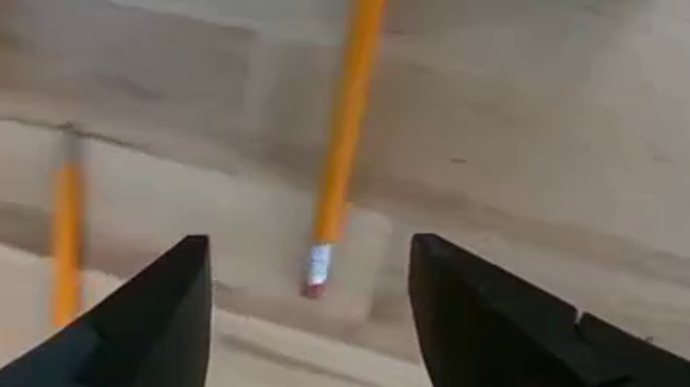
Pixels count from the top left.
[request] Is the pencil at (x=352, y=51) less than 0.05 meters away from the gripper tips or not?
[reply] no
